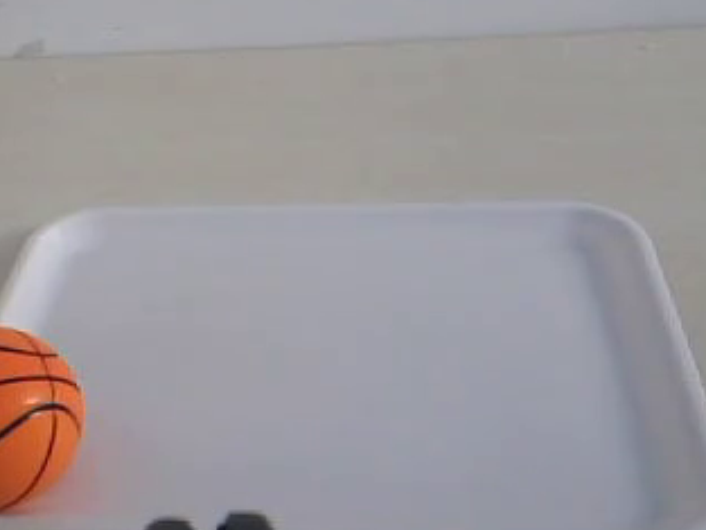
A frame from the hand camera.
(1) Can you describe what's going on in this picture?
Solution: A pale, shallow tray with rounded corners sits on a light beige surface. An orange ball with black lines is at the left edge, partly cut off by the frame, and the rest of the visible tray looks empty. Two dark tips, probably the gripper's, poke in at the bottom.
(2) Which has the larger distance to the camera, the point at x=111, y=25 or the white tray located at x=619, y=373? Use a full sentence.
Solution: Comparing the white tray located at x=619, y=373 and the point at x=111, y=25, the more distant object is the point at x=111, y=25.
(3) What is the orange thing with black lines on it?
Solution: It is a ball that looks like a basketball.
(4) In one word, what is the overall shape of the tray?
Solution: Rectangular
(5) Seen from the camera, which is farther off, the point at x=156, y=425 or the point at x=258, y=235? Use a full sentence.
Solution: Depth comparison of the point at x=156, y=425 and the point at x=258, y=235: the farther is the point at x=258, y=235.
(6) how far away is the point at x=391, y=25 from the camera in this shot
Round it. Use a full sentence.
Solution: The estimated depth of the point at x=391, y=25 from the camera is 0.65 metres.
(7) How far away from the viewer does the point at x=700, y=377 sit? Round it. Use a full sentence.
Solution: The point at x=700, y=377 sits 0.39 metres from the camera.
